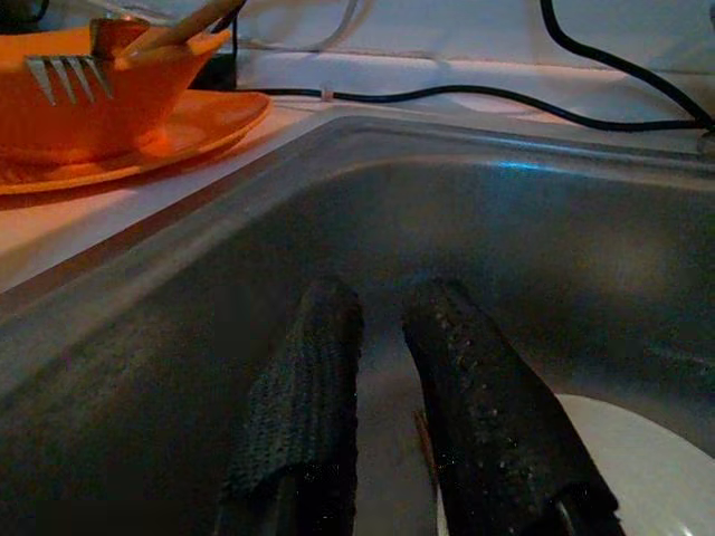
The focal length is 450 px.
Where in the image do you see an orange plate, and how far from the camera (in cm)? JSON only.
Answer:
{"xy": [167, 133], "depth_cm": 28.2}

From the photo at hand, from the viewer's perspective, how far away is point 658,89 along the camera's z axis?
28.2 cm

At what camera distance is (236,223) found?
206 millimetres

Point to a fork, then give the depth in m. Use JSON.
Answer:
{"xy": [66, 76], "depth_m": 0.195}

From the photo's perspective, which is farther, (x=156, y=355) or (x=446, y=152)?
(x=446, y=152)

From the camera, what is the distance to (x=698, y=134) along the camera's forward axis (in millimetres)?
284

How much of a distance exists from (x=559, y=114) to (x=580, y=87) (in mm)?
21

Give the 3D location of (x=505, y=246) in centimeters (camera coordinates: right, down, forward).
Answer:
(9.8, -1.0, 28.8)

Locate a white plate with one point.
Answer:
[625, 468]

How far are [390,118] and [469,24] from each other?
0.092 metres

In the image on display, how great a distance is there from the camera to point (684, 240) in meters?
0.252

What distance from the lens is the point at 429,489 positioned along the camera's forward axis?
262 millimetres

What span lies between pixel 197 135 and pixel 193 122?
29 mm

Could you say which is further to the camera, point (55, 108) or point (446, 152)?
point (446, 152)

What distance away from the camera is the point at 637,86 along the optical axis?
11.53 inches

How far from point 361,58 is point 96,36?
0.224 metres

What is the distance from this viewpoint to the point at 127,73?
8.30 inches

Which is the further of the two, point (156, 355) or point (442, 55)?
point (442, 55)

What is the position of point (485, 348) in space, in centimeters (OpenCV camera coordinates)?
(2.0, 1.3, 6.9)

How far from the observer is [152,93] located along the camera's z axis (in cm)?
23.3
